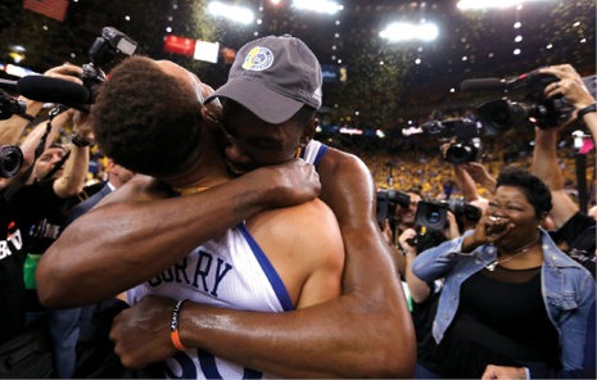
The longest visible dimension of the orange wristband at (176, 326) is 0.072 m.
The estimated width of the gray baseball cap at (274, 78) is 0.194 m.
